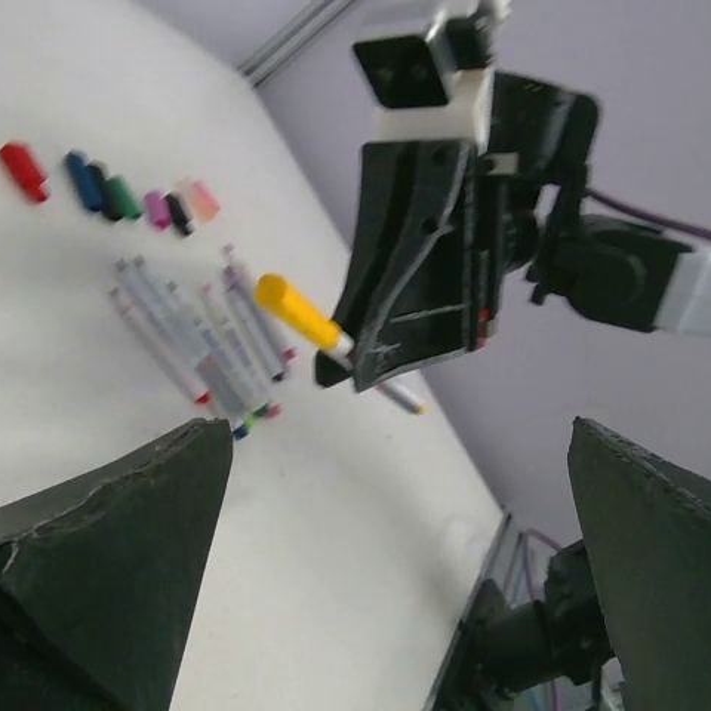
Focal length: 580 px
Exercise: find the lateral displacement from the fingertips to the yellow-capped pen @ (x=274, y=292). Measure in centimetres. Use signs: + is right.
-4

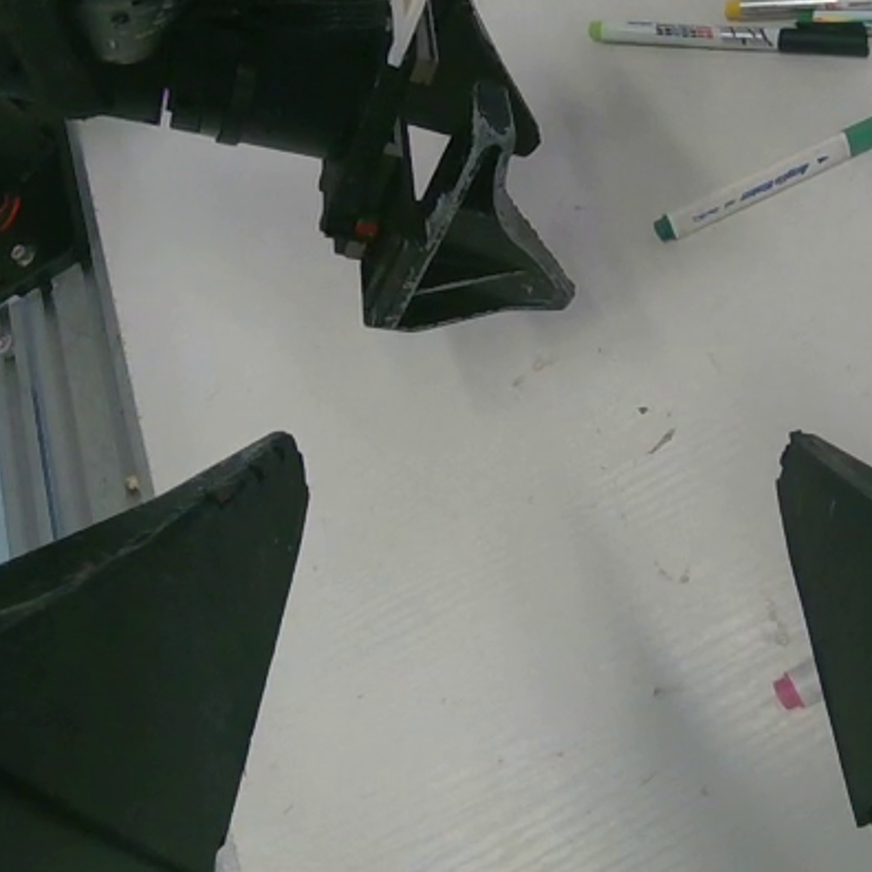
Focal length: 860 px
Exercise: find the lateral displacement from the fingertips to the black cap @ (x=809, y=38). Measure in centimetres. Use signs: + is right.
12

